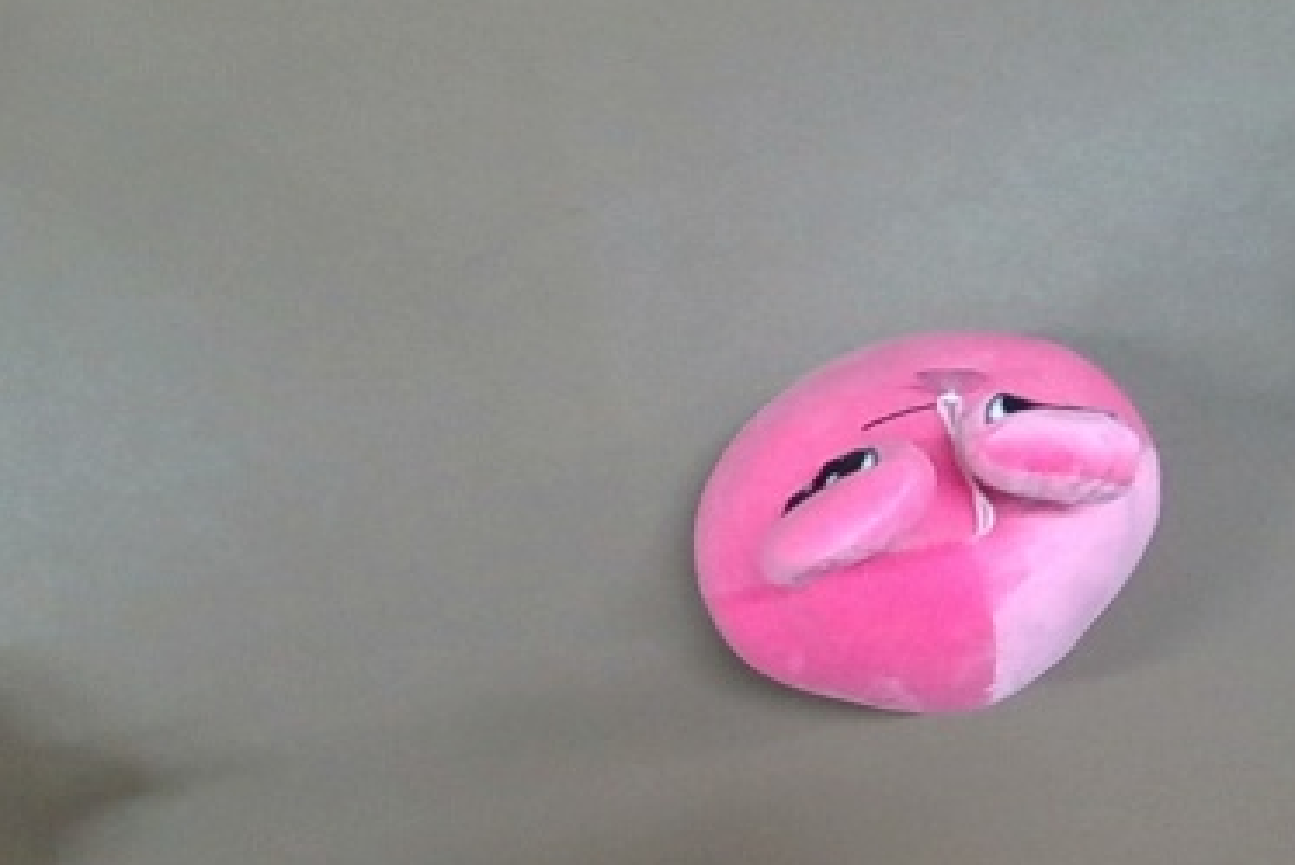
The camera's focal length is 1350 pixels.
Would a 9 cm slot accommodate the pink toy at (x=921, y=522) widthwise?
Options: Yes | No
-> No
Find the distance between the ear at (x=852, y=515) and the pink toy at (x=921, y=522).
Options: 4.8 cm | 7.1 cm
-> 4.8 cm
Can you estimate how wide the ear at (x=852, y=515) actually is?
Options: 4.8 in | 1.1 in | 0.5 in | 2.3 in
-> 1.1 in
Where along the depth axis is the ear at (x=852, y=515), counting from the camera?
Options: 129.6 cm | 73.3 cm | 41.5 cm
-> 41.5 cm
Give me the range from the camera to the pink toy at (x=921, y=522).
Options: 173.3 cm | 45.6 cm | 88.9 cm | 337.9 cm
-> 45.6 cm
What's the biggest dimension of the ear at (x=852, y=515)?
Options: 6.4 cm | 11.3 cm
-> 6.4 cm
